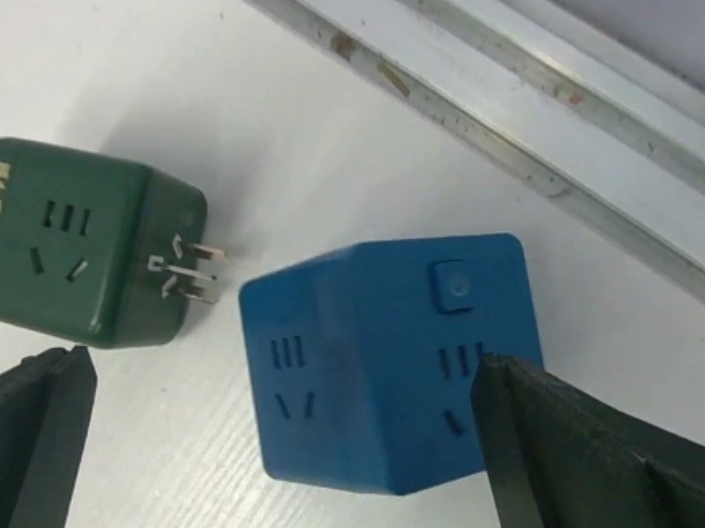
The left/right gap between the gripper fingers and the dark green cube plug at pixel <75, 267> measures 6 centimeters left.
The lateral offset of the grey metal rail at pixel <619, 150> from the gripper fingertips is 12 centimeters right.
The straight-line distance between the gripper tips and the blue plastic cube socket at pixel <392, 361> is 3 centimeters.
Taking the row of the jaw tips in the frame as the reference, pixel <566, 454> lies below it.
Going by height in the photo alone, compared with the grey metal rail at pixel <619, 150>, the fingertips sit lower.
